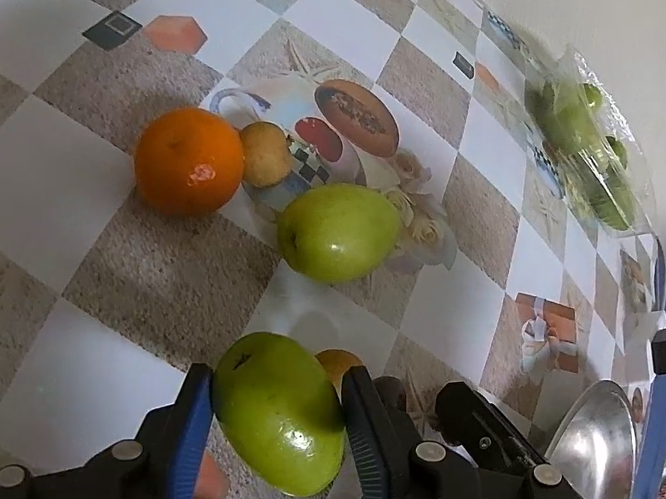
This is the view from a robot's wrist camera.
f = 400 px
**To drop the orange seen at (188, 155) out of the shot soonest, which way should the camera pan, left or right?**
Right.

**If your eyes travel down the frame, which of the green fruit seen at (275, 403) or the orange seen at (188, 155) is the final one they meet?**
The green fruit.

